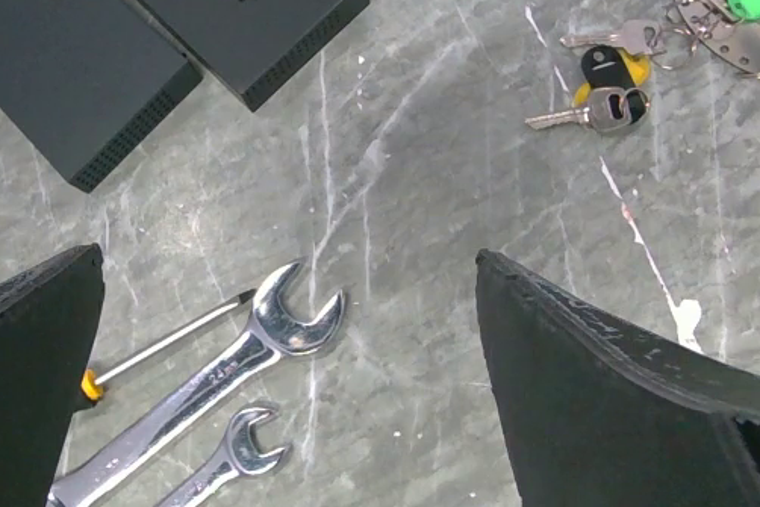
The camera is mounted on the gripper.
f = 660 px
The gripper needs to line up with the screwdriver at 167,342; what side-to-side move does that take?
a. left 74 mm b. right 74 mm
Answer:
a
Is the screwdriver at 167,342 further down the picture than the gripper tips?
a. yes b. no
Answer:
a
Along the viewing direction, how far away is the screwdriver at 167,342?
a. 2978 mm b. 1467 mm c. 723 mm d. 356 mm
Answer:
d
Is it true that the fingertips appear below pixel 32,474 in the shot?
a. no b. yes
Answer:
a
